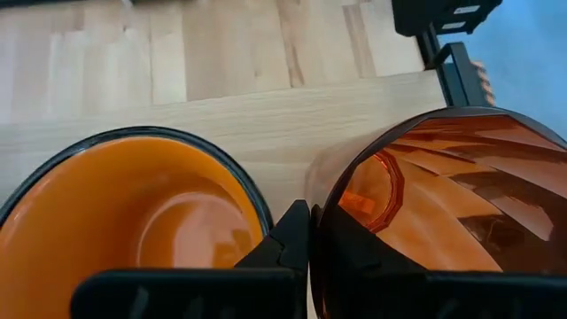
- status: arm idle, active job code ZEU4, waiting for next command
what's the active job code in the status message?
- ZEU4
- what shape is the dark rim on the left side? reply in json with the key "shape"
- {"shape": "round"}
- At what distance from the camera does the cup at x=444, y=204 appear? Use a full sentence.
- The photo places the cup at x=444, y=204 at a depth of 13.8 cm.
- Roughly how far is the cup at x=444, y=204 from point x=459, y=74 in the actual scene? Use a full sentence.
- In the real scene, the cup at x=444, y=204 and point x=459, y=74 are separated by 12.1 cm, point to point.
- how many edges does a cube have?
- 12 edges
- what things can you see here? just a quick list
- two orange cups, wooden surface, black gripper
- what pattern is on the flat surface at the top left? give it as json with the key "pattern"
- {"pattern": "wood grain"}
